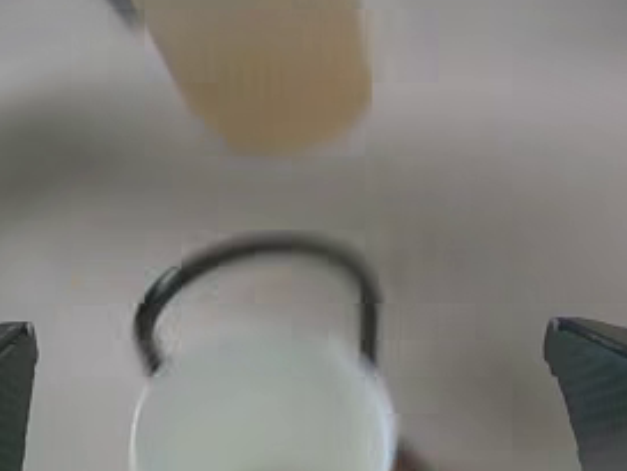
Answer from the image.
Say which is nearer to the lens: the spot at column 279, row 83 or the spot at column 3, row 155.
The spot at column 279, row 83.
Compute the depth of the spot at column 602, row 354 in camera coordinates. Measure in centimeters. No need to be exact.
10 cm.
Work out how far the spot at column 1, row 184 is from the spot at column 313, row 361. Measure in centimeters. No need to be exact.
22 cm.
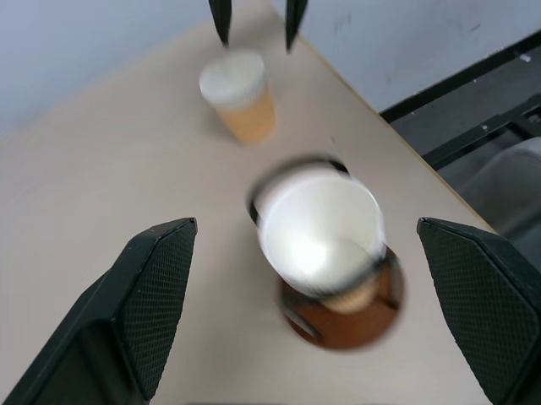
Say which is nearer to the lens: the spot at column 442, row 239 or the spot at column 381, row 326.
The spot at column 442, row 239.
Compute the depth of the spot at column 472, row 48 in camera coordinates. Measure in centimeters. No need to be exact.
98 cm.
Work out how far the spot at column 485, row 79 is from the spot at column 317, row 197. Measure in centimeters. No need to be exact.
113 cm.
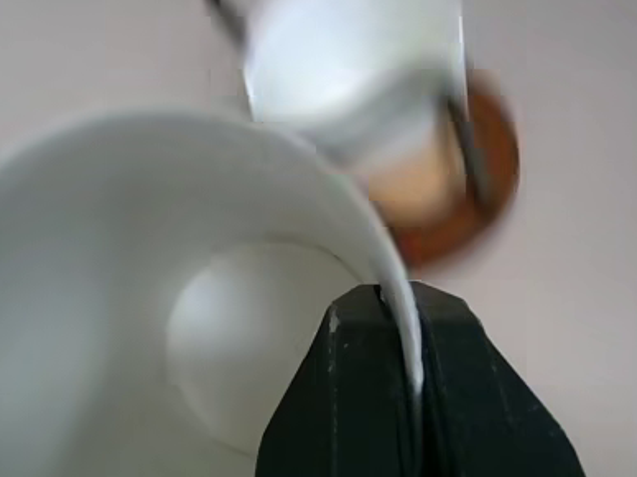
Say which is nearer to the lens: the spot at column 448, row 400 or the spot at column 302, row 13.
The spot at column 448, row 400.
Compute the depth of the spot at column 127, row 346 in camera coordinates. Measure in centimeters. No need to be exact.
14 cm.
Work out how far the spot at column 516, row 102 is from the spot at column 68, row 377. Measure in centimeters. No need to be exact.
21 cm.
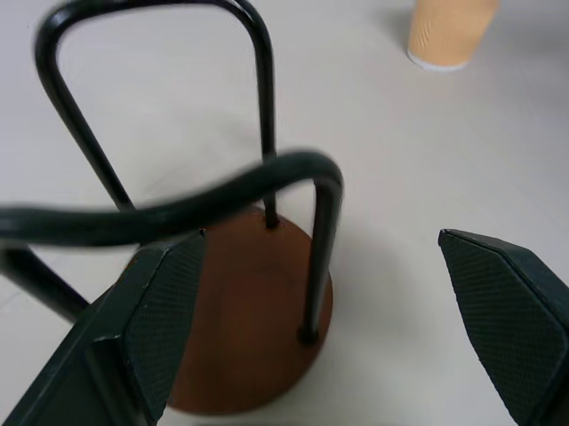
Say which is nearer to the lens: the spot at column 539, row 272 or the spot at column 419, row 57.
The spot at column 539, row 272.
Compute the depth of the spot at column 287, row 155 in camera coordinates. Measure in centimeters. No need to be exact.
7 cm.
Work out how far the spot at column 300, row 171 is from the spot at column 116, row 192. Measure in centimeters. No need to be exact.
11 cm.
